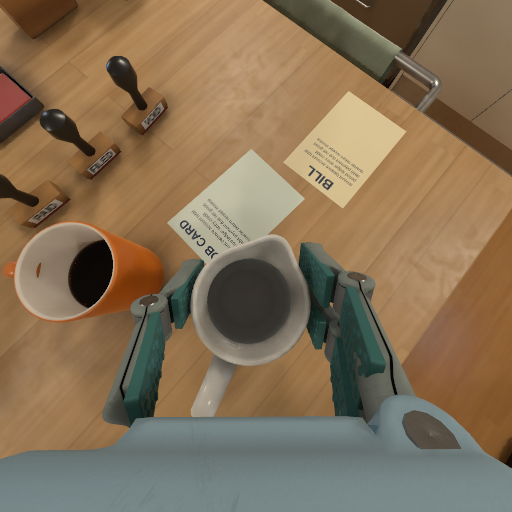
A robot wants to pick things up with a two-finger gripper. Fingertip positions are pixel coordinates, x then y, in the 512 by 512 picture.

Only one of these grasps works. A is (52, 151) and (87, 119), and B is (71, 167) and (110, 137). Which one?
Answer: A

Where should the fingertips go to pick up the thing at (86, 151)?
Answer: [[47, 144], [100, 130]]

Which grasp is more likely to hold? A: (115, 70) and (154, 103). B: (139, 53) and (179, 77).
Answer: A

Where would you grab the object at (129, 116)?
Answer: [[118, 108], [143, 70]]

